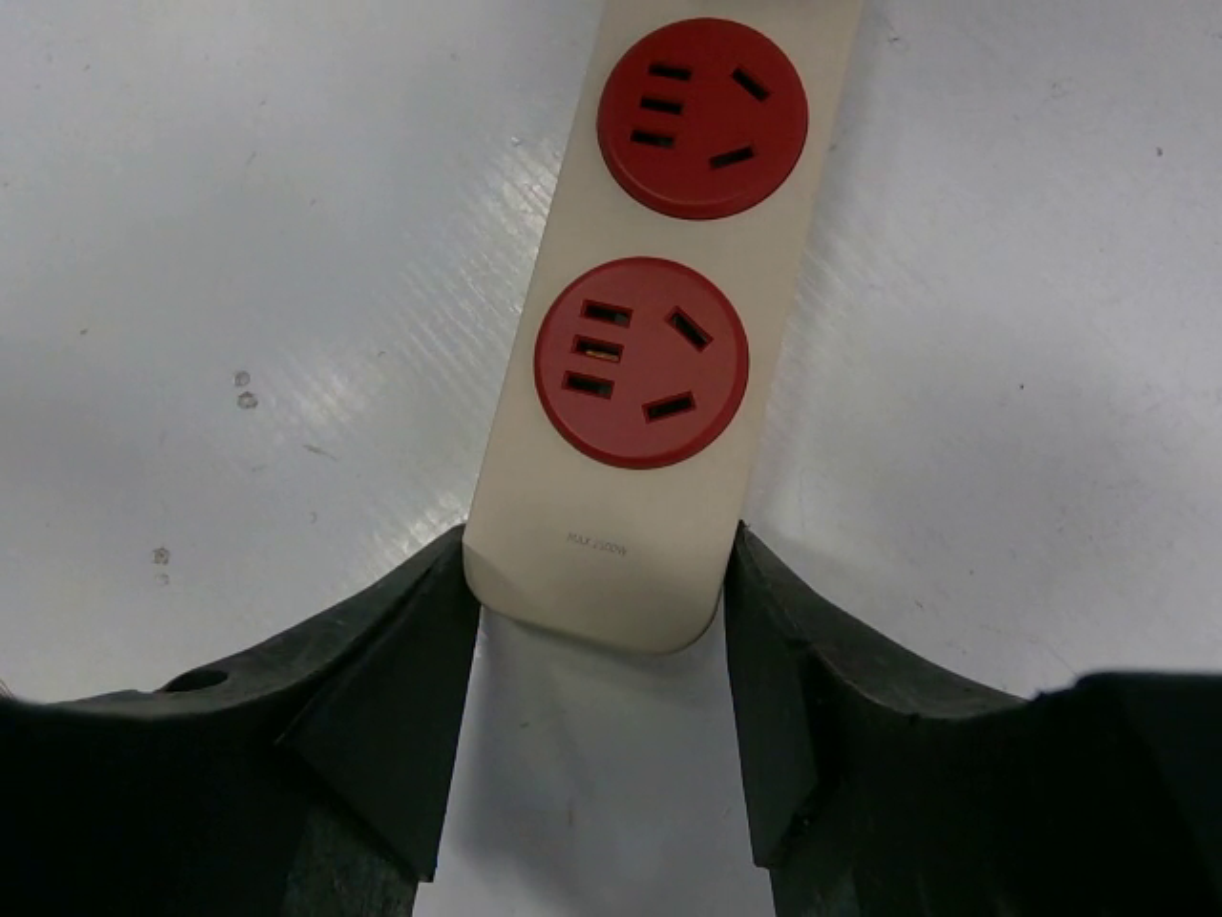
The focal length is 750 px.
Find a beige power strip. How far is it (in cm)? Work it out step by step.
Location: (587, 549)
Opposite edges: (536, 272), (782, 335)
Size in the image = √((782 - 536)² + (335 - 272)²) = 254 px
Actual size ≈ 4.5 cm
Depth = focal length × actual size / size in the image = 750 × 4.5 / 254 = 13.3 cm
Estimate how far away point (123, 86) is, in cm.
17.5
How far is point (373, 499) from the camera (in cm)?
16.2
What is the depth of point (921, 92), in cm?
15.9
